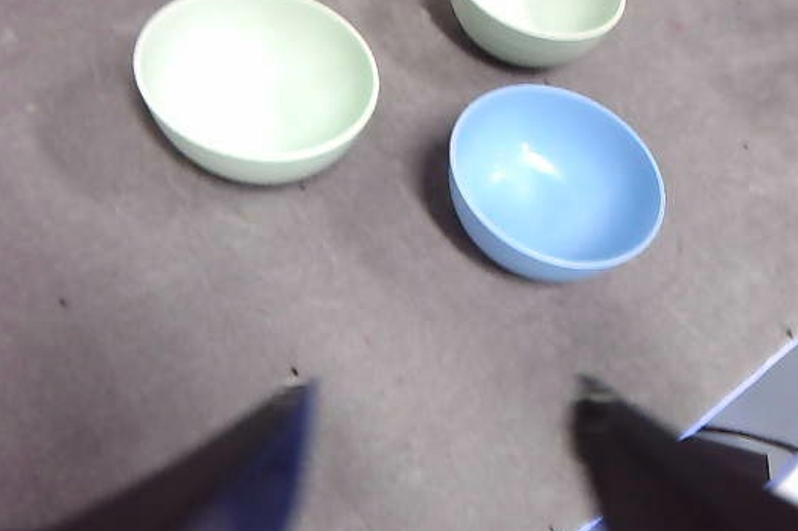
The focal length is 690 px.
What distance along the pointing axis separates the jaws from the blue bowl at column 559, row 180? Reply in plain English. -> For the fingertips to be even with the blue bowl at column 559, row 180, the arm must advance 0.347 m.
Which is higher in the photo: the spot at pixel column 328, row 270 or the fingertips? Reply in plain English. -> The spot at pixel column 328, row 270 is higher in the photo.
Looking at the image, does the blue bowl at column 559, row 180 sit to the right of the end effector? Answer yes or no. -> Yes
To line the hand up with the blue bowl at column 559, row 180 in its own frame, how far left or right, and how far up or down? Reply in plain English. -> To center the blue bowl at column 559, row 180 on the tool axis, the gripper moves 0.079 m right and 0.042 m down.
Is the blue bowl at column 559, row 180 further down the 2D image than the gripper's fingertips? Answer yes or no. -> No.
